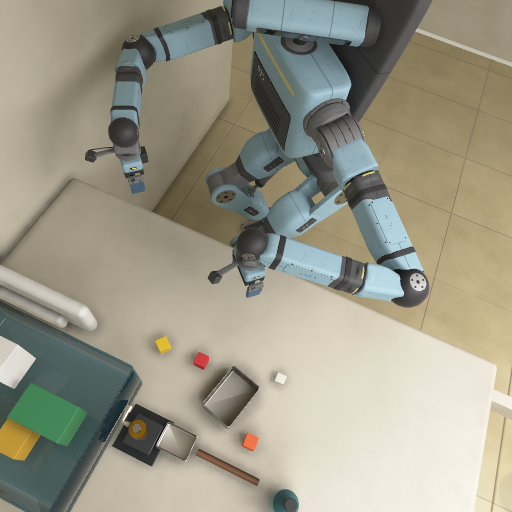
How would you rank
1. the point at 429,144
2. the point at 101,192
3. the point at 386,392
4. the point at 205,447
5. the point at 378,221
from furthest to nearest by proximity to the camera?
the point at 429,144 > the point at 101,192 > the point at 386,392 > the point at 205,447 > the point at 378,221

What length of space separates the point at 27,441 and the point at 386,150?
2.495m

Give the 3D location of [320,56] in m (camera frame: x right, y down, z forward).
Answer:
(0.175, -0.540, 1.184)

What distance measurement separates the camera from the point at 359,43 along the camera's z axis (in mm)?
1094

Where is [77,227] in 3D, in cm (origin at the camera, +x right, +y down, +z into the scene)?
(-59.4, -9.5, 145.6)

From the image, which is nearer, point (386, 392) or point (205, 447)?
point (205, 447)

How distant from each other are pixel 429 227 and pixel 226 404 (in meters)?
1.807

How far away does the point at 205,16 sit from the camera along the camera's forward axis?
135.7 cm

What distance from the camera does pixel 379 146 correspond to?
2.808 meters

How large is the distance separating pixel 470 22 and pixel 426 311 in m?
2.345

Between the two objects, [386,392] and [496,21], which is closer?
[386,392]

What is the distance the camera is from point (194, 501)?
3.685 ft

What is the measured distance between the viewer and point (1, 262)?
4.507 feet

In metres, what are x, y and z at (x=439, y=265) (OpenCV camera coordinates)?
(1.022, 0.053, 2.436)

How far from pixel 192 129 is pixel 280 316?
1483mm

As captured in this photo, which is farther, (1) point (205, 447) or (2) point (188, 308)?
(2) point (188, 308)

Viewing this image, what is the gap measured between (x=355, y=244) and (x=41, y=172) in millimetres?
1637

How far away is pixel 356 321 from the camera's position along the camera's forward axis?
1.400 m

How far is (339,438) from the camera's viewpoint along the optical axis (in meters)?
1.230

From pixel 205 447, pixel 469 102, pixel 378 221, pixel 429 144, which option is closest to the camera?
pixel 378 221

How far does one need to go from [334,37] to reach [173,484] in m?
1.206

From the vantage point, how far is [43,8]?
1131 mm

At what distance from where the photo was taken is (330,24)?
1060 mm
